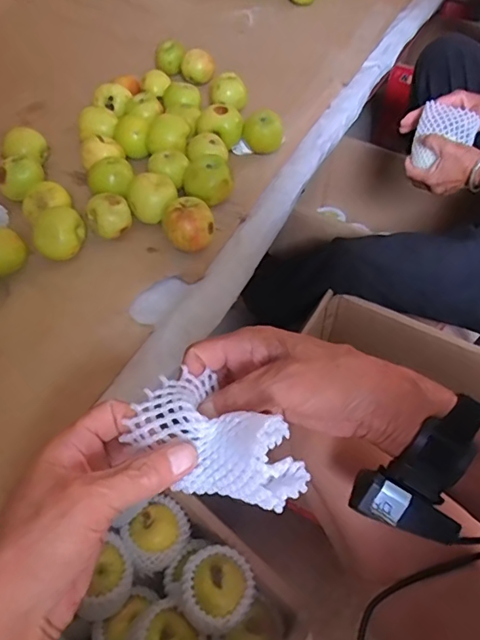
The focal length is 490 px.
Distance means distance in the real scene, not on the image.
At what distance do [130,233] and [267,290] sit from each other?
311 mm

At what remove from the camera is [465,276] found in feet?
2.311

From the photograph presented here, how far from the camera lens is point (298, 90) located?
797mm

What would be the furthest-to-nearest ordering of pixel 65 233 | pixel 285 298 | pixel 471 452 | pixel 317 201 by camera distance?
pixel 317 201
pixel 285 298
pixel 65 233
pixel 471 452

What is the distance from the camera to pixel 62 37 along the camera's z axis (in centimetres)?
97.8

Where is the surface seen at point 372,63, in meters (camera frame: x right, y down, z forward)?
(0.250, -0.484, 0.933)

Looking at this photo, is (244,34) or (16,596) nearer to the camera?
(16,596)

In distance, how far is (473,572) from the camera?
0.384 metres

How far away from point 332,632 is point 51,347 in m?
0.563

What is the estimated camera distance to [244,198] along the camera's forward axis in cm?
65.8

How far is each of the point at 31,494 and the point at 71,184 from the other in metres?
0.529

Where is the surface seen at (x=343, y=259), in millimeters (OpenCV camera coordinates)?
(161, -95, 772)

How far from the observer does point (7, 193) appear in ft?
2.128

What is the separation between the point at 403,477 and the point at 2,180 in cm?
59.4

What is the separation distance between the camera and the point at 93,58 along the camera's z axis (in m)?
0.956

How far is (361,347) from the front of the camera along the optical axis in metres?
0.804

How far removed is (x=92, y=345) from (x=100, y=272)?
0.350 ft

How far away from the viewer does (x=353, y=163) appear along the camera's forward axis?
1073 mm

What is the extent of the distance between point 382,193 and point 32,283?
30.96 inches

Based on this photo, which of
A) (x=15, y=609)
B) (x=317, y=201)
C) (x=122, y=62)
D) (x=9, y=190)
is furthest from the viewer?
(x=317, y=201)

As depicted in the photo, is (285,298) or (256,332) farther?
(285,298)

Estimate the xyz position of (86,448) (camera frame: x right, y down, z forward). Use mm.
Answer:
(-92, 77, 296)

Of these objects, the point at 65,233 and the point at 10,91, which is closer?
the point at 65,233
